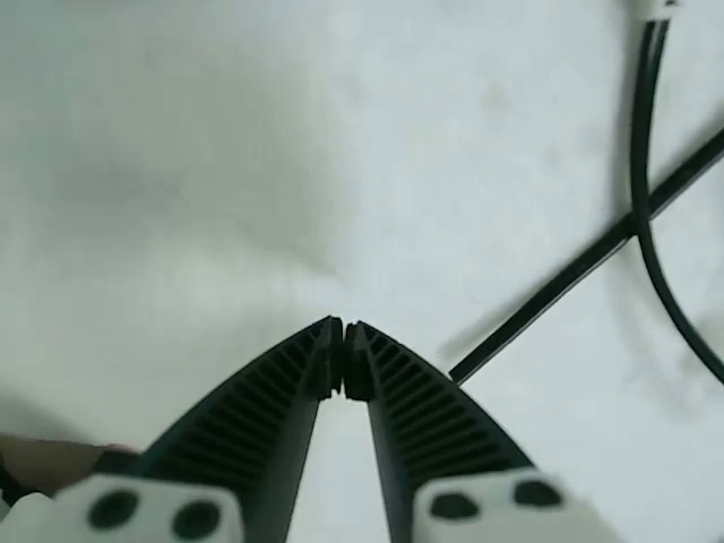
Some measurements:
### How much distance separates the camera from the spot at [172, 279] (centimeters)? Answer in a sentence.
From the viewpoint of this photo, the spot at [172, 279] is 14.6 cm away.

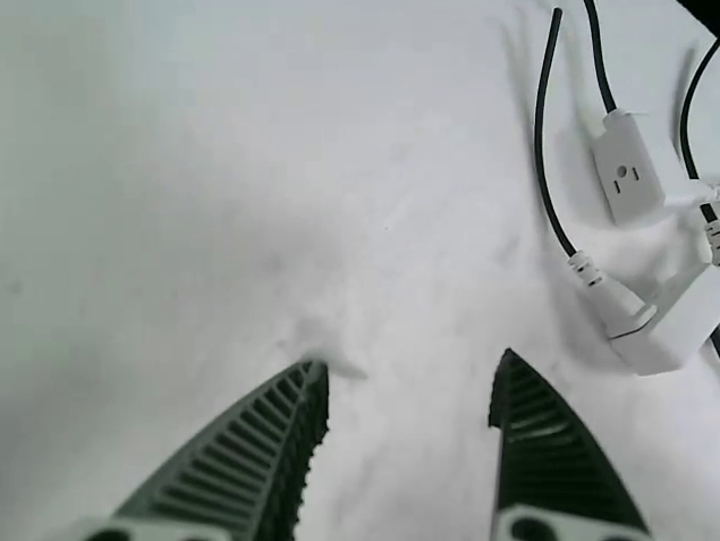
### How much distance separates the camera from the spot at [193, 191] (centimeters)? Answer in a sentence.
From the viewpoint of this photo, the spot at [193, 191] is 17.3 cm away.

